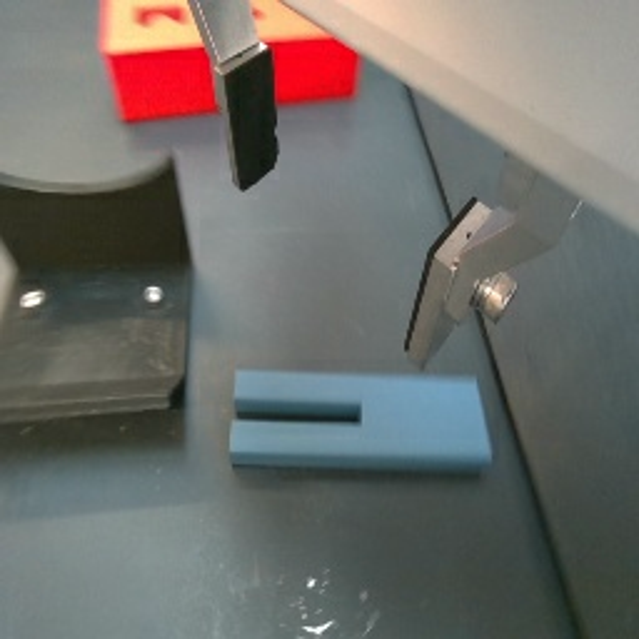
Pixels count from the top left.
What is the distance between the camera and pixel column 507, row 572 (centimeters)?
Maybe 20.9 centimeters.

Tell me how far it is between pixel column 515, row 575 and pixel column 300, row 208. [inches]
roughly 9.4 inches

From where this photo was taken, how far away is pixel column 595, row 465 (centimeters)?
Pixel column 595, row 465 sits about 20.5 centimeters away.

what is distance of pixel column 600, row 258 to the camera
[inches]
It's roughly 9.1 inches from the lens.

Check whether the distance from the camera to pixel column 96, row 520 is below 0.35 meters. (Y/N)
Y

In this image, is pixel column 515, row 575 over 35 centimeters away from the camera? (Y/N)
N

